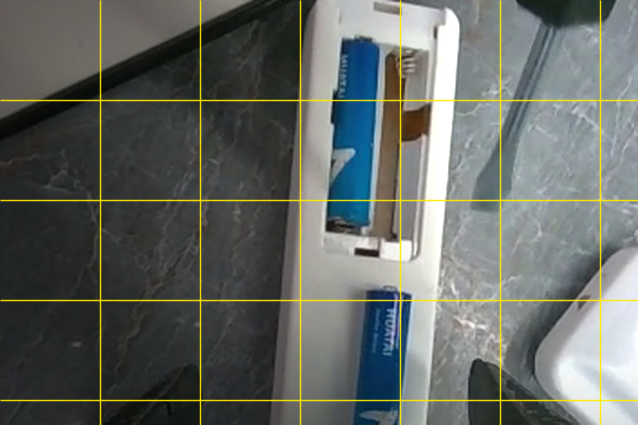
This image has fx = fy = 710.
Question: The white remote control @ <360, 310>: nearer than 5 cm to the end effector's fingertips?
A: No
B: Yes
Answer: B

